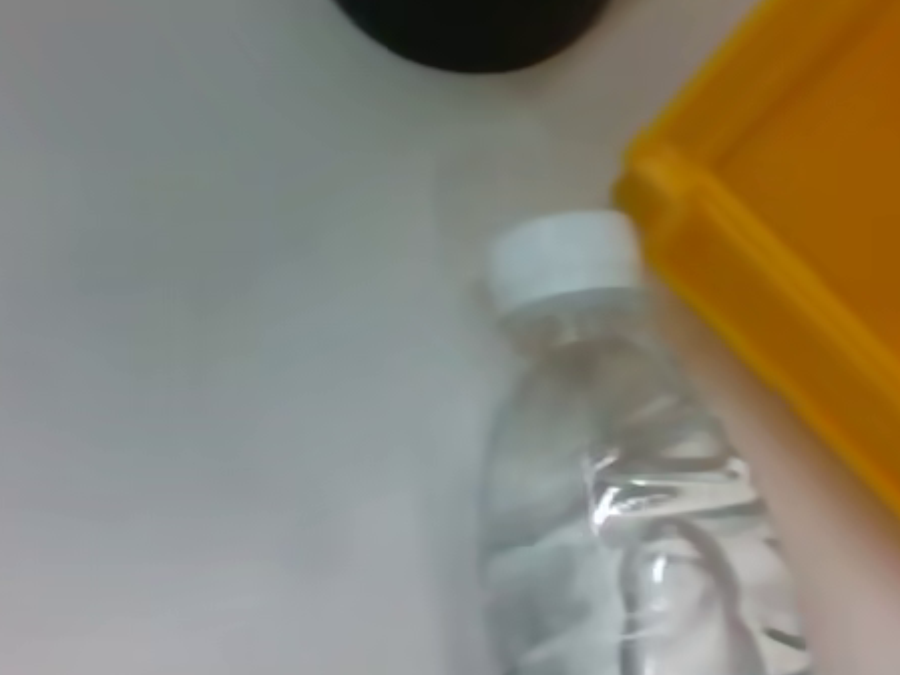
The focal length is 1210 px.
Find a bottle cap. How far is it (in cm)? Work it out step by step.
Location: (559, 256)
Opposite edges: (489, 273), (638, 241)
Apparent size = √((638 - 489)² + (273 - 241)²) = 152 px
Actual size ≈ 3.1 cm
Depth = focal length × actual size / apparent size = 1210 × 3.1 / 152 = 24.7 cm
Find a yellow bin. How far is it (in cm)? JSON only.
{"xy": [826, 195], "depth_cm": 29.5}
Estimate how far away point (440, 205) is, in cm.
28.6
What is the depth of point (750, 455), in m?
0.28
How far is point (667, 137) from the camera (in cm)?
22.6
